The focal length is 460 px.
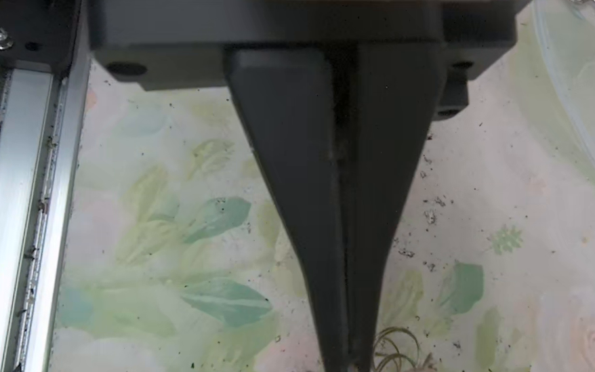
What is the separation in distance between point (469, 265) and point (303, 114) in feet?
0.92

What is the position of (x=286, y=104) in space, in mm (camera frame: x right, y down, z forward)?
(-1, -15, 96)

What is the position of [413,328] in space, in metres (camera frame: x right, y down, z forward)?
(0.082, 0.094, 0.304)

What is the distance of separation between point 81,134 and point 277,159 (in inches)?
9.86

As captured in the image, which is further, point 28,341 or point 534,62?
point 534,62

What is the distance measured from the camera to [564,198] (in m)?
0.38

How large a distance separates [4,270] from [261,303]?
0.14 m

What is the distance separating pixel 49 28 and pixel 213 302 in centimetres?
19.6

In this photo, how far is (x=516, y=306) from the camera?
12.89 inches

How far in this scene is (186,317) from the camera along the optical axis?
0.28 m

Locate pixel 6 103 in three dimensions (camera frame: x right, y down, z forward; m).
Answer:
(-0.177, -0.046, 0.316)

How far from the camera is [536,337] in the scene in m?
0.32

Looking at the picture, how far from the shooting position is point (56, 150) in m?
0.31

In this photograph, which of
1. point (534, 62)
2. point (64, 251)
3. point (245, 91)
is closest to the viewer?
point (245, 91)

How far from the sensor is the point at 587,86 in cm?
44.2

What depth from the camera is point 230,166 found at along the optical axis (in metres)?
0.32

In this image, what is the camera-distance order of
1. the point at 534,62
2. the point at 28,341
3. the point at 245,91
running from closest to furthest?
1. the point at 245,91
2. the point at 28,341
3. the point at 534,62

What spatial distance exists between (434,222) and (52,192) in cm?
25.5

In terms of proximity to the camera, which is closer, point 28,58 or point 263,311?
point 263,311

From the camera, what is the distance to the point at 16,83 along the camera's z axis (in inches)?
12.49

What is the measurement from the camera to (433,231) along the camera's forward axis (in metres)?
0.34

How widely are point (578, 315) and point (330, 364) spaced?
321 mm

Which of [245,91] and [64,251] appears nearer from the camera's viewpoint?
[245,91]
